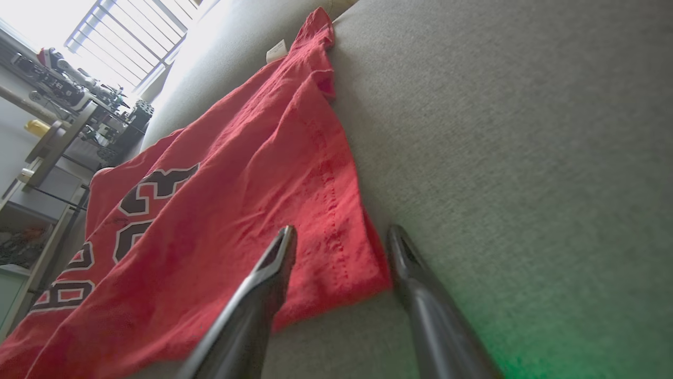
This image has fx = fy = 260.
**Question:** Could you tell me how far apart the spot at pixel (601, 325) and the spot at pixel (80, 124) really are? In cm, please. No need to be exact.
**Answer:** ~256 centimetres

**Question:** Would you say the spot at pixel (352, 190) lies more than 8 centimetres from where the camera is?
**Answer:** yes

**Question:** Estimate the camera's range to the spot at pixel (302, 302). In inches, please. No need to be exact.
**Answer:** ~4 inches

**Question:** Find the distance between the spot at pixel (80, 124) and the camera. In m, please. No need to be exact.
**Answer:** ~1.76 metres

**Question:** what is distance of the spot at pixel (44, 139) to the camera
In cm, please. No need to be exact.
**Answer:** ~205 centimetres

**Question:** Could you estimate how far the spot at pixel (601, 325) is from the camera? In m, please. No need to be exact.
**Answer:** ~0.06 metres

